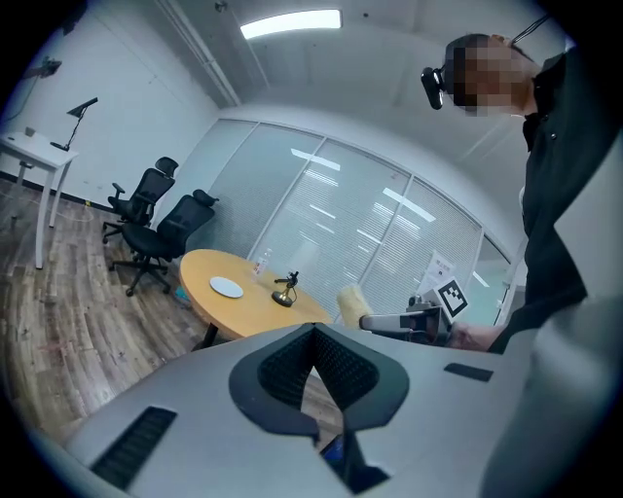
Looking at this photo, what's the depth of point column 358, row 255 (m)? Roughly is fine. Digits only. 1.3
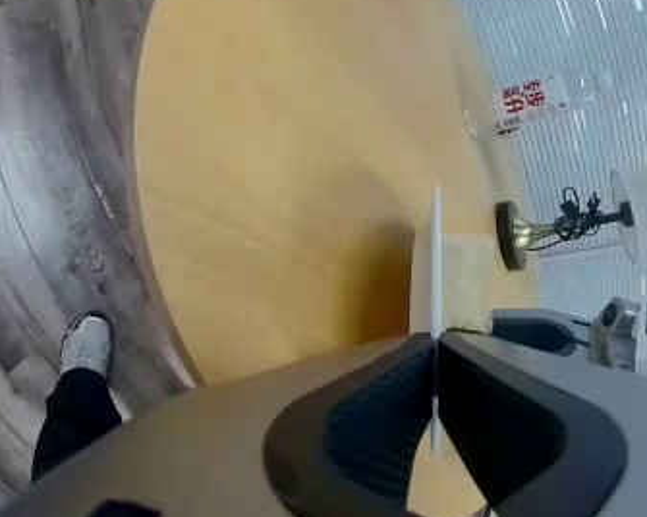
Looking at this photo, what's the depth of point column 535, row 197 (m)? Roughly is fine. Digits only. 0.8
